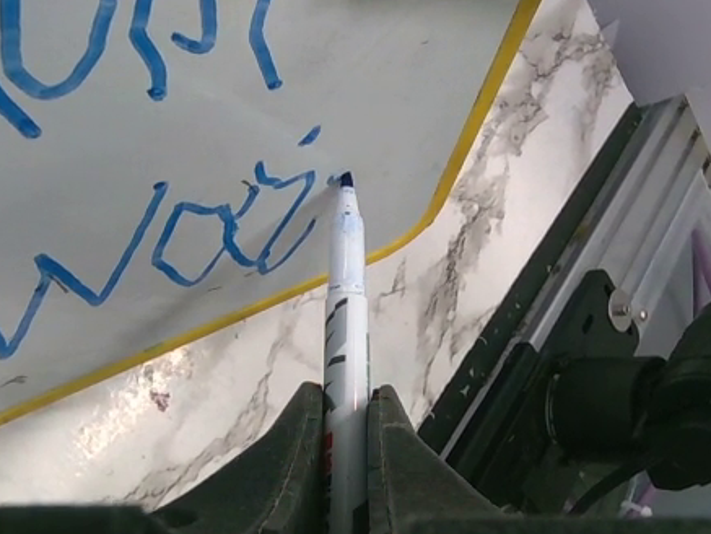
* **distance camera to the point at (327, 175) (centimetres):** 16
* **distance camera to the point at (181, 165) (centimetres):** 13
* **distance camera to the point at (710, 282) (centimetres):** 54
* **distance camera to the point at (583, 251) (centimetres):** 43
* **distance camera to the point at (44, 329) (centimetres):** 15
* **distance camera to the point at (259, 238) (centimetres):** 17
